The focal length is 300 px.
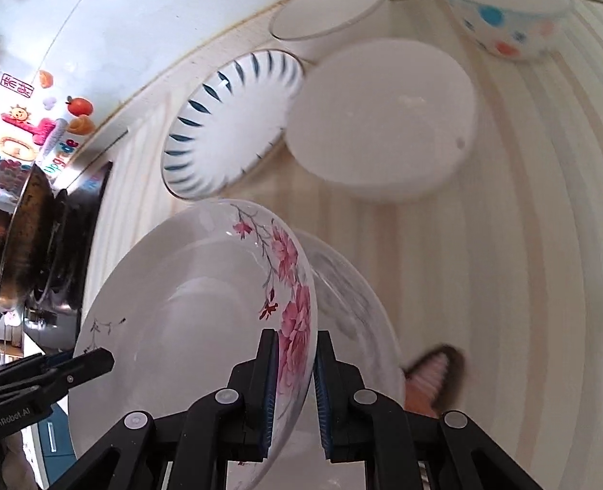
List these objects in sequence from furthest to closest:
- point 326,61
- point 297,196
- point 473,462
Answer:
point 297,196
point 326,61
point 473,462

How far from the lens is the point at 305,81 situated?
18.0cm

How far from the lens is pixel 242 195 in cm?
26.1

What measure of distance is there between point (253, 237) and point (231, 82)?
0.24 meters

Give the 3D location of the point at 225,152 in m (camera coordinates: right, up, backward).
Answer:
(-0.077, 0.096, -0.291)

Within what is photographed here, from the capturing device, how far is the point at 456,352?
0.491 feet

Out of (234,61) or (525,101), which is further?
(234,61)

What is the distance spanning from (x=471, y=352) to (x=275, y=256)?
4.93 inches

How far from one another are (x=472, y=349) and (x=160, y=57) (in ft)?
1.61

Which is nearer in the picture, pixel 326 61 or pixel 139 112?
pixel 326 61

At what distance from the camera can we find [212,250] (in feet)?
0.59

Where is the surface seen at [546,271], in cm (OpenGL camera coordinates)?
(14.7, -1.3, -13.4)

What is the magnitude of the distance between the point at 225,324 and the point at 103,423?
129 millimetres

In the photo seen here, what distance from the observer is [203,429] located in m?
0.06

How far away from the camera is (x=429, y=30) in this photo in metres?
0.21

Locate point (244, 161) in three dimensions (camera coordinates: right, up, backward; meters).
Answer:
(-0.053, 0.079, -0.273)

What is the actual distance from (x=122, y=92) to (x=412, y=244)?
49.8cm

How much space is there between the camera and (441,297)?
0.16 m

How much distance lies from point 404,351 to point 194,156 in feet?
0.95

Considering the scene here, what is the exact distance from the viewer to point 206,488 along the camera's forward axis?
41 millimetres

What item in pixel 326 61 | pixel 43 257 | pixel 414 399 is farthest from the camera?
pixel 43 257

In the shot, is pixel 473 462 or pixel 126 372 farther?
pixel 126 372

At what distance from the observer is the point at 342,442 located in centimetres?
6.1
